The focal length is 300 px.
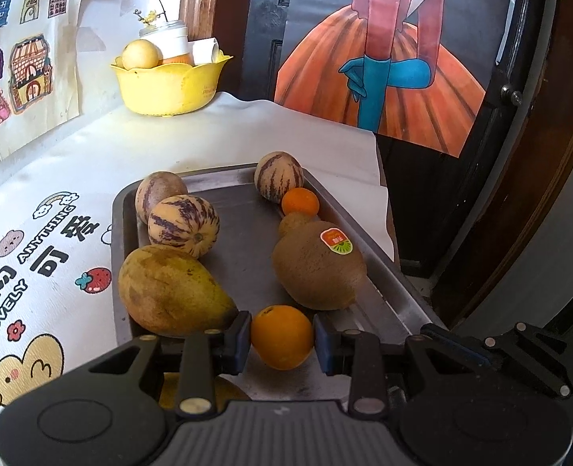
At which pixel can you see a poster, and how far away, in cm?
(383,70), 68.4 cm

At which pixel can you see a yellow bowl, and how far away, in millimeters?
(167, 83), 380 millimeters

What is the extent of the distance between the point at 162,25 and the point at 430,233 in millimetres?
1032

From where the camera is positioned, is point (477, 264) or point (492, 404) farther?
point (477, 264)

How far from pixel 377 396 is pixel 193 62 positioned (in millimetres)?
552

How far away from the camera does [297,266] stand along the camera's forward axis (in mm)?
186

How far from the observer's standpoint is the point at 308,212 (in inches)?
10.22

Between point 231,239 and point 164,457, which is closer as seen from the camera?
point 164,457

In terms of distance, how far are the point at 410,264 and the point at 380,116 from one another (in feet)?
2.006

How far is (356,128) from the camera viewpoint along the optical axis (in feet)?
1.752

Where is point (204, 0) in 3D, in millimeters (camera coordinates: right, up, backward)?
(-156, 458, -429)

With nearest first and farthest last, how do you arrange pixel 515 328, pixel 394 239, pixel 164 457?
pixel 164 457
pixel 515 328
pixel 394 239

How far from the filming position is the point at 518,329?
14.1 cm

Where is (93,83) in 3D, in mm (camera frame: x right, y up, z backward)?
(-334, 268, -388)

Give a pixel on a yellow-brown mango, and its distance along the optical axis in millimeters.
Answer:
[167,290], 144 millimeters

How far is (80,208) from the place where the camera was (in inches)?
9.77

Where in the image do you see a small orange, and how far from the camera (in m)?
(300,202), 0.260 m

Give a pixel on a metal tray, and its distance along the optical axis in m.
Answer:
(239, 251), 0.238 m

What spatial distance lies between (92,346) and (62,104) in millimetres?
398

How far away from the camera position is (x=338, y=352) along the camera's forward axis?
101mm

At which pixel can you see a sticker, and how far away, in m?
(337, 240), 0.185 m

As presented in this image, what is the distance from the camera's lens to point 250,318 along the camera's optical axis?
0.438ft

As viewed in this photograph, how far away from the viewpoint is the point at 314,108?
2.567 feet
